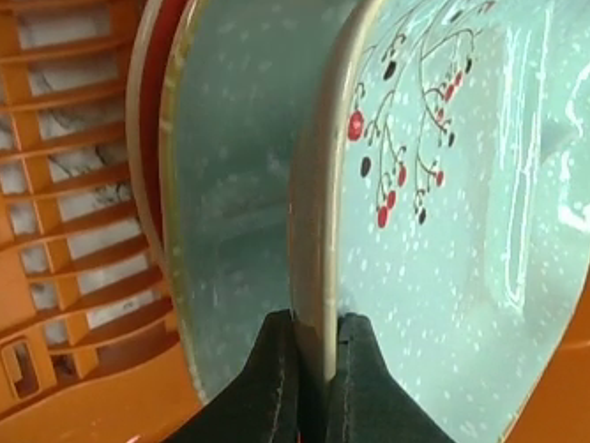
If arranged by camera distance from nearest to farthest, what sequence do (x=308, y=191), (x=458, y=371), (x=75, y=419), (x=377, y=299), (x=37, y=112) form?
(x=308, y=191) < (x=377, y=299) < (x=458, y=371) < (x=37, y=112) < (x=75, y=419)

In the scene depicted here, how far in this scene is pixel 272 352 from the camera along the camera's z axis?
116 mm

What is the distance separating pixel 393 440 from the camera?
0.079 m

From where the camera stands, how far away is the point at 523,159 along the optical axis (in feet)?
0.734

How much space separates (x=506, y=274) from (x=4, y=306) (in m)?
0.176

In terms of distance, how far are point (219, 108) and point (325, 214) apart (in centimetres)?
5.5

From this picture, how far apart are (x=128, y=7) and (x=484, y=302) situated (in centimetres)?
16.1

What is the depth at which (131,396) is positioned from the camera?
299 millimetres

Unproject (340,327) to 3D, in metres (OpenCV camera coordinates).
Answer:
(0.009, 0.020, 0.129)

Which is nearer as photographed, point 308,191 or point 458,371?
point 308,191

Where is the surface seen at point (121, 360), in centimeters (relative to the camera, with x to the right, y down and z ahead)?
(-7.1, 5.8, 29.1)

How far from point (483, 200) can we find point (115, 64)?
142mm

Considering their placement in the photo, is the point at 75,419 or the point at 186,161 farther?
the point at 75,419

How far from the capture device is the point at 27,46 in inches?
9.34

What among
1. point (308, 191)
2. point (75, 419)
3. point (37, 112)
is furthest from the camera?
point (75, 419)

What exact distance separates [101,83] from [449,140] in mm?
136

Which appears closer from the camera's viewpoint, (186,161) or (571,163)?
(186,161)

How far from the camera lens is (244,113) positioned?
15.3cm

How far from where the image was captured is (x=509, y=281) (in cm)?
22.7

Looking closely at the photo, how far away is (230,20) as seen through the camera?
150 mm

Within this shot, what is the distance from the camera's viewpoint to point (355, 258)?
0.480 feet

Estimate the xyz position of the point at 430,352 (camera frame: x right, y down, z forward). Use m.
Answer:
(0.037, 0.036, 0.188)

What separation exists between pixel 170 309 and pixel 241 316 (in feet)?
0.471
